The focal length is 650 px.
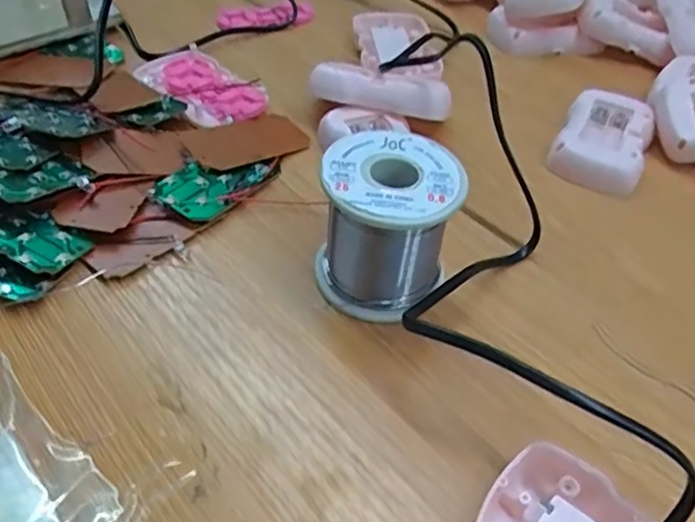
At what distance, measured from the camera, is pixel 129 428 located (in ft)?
0.844

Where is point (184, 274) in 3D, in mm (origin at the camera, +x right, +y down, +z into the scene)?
(-79, 7, 316)

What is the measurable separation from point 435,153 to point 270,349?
4.47 inches

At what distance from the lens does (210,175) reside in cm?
35.6

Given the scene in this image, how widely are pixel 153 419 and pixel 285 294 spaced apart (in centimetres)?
8.2

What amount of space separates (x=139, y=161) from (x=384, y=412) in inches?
8.19

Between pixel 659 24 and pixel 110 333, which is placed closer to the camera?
pixel 110 333

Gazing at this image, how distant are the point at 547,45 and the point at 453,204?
0.287 metres

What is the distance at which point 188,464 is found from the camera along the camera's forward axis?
247 millimetres

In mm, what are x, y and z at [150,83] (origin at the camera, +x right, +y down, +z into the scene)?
(-127, -114, 421)

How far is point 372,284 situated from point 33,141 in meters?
0.195

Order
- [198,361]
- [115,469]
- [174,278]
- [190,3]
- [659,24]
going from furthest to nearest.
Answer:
[190,3]
[659,24]
[174,278]
[198,361]
[115,469]

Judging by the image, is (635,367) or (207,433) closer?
(207,433)

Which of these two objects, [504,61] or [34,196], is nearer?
[34,196]

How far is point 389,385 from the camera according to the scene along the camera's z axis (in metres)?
0.283

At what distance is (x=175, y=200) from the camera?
33.5 centimetres

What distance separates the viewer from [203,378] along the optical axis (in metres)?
0.275

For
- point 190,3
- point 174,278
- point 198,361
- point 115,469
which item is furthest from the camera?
point 190,3

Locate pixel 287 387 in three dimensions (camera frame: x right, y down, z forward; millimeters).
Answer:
(-25, 53, 273)

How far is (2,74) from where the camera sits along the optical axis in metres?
0.429

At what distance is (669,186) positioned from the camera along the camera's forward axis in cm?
38.9

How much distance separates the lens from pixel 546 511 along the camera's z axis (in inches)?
9.01

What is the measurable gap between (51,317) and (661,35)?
0.448m
